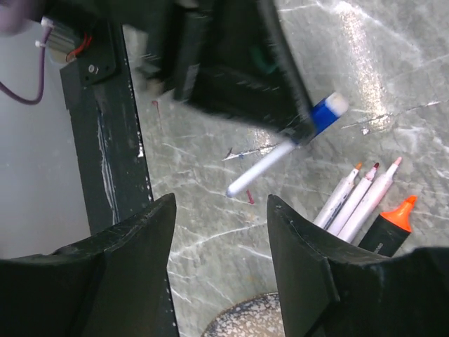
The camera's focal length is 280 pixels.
> Please say if the orange highlighter is on the left or right of the tool.
right
> How far forward until the jaws are level with the blue pen cap? Answer in cm.
about 4.4 cm
> Where's the blue pen cap relative to the claw, left or right?
right
> What is the remaining forward travel for the fingers to reach the orange highlighter? Answer in cm.
about 2.8 cm
